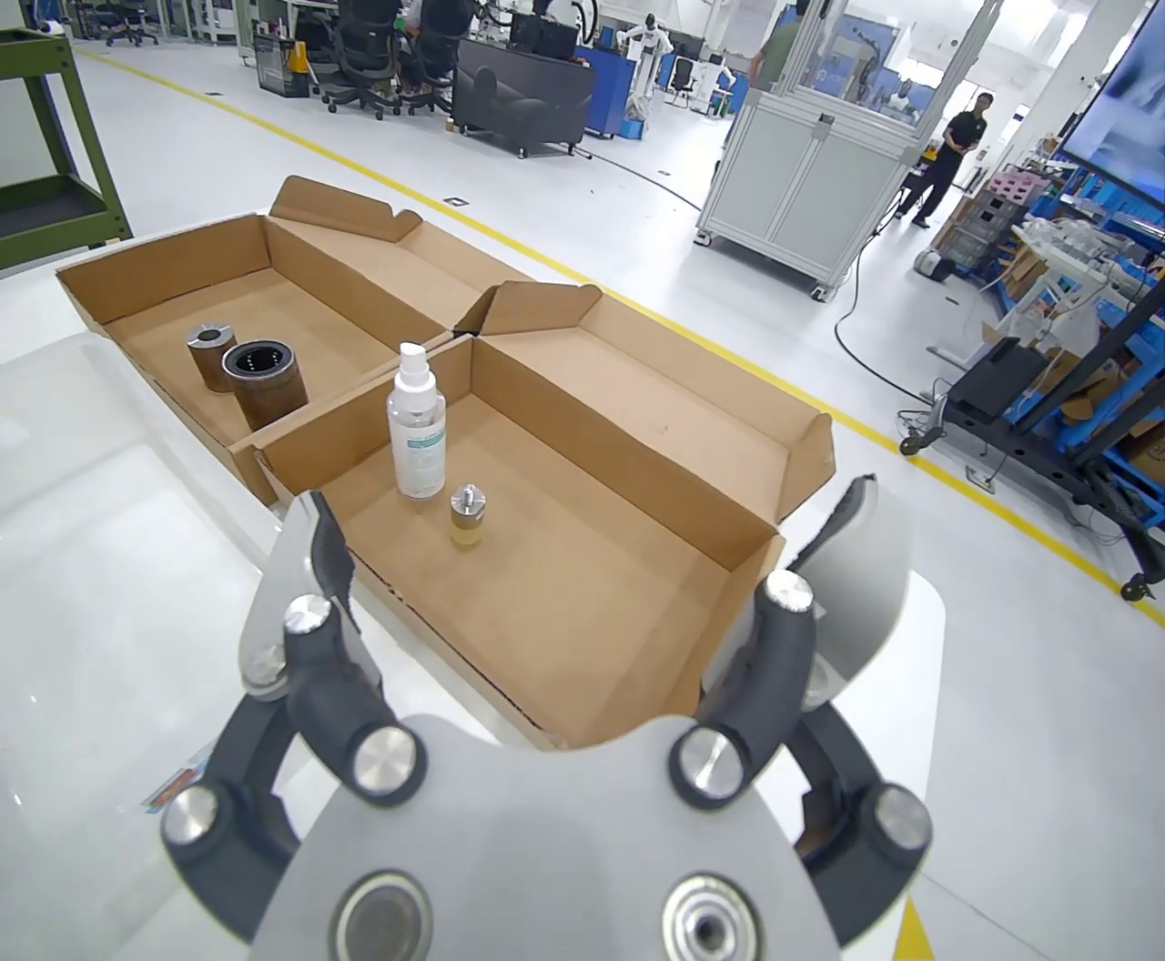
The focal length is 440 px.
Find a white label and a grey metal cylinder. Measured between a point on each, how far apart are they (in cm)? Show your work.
White label: pixel (419, 449), depth ≈ 31.9 cm
Grey metal cylinder: pixel (265, 379), depth ≈ 32.8 cm
Difference across the image ≈ 13.4 cm
Depth difference = 32.8 - 31.9 = 0.9 cm
Straight-line distance = √(difference across the image² + depth difference²) = √(13.4² + 0.9²) = 13.4 cm
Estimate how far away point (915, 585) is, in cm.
41.3
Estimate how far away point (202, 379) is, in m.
0.40
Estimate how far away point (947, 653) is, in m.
1.06
